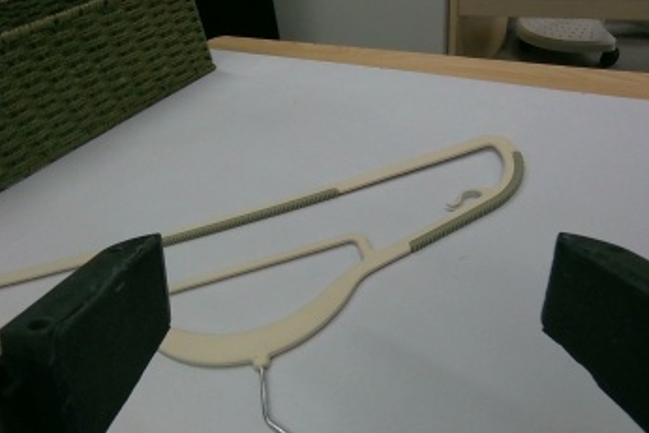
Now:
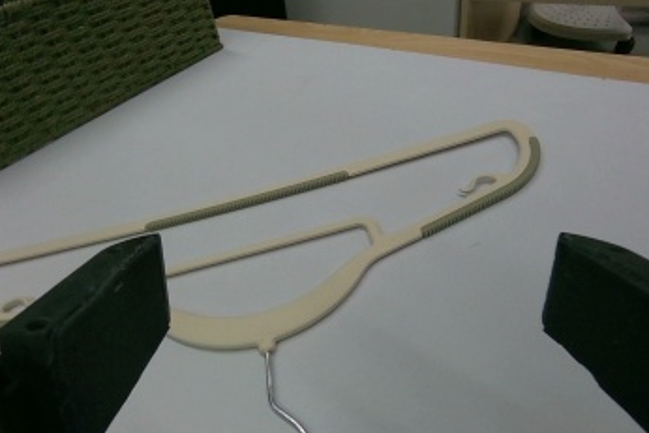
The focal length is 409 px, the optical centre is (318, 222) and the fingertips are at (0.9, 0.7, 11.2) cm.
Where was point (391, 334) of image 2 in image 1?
[383, 346]
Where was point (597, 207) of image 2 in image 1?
[580, 216]
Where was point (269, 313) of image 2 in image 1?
[263, 329]
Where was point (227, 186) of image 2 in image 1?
[222, 205]
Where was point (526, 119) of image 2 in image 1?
[510, 134]
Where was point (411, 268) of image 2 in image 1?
[401, 282]
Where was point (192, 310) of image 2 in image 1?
[188, 327]
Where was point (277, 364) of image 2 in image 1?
[272, 379]
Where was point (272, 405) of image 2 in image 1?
[267, 420]
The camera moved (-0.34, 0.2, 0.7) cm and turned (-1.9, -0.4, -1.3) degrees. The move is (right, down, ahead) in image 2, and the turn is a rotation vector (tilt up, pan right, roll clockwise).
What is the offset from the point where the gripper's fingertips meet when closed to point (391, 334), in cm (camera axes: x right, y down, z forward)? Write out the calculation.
Match in image 1: (383, 346)
Lens distortion: small
Without the rotation = (383, 346) rotated by (1.9, 0.4, 1.3) degrees = (383, 333)
Disparity in x = 383 - 391 = -8 px, too small to triangulate
Depth by eye ~ 19.9 cm
Right of the camera = (x - centre x) * depth / focal length = (391 - 318) * 19.9 / 409 = 3.6 cm
Down from the camera = (y - centre y) * depth / focal length = (334 - 222) * 19.9 / 409 = 5.4 cm
From the fingertips = (right, down, depth) - fingertips = (3.6, 5.4, 19.9) - (0.9, 0.7, 11.2) = (2.7, 4.7, 8.7) cm
Would closing now pinch that exact spot? no
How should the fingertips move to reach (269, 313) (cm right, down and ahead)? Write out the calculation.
Match in image 1: (263, 329)
Lens distortion: small
Without the rotation = (263, 329) rotated by (1.9, 0.4, 1.3) degrees = (264, 313)
Disparity in x = 264 - 269 = -5 px, too small to triangulate
Depth by eye ~ 21.7 cm
Right of the camera = (x - centre x) * depth / focal length = (269 - 318) * 21.7 / 409 = -2.6 cm
Down from the camera = (y - centre y) * depth / focal length = (313 - 222) * 21.7 / 409 = 4.8 cm
From the fingertips = (right, down, depth) - fingertips = (-2.6, 4.8, 21.7) - (0.9, 0.7, 11.2) = (-3.5, 4.1, 10.5) cm
Would closing now pinch that exact spot? no
